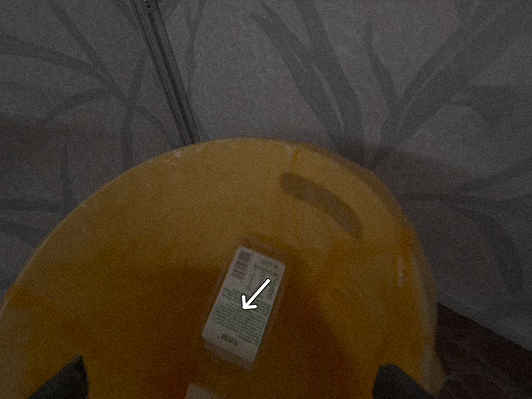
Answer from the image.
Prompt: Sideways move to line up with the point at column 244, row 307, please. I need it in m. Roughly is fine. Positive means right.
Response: 0.02

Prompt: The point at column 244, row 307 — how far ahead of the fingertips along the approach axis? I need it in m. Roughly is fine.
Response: 0.14

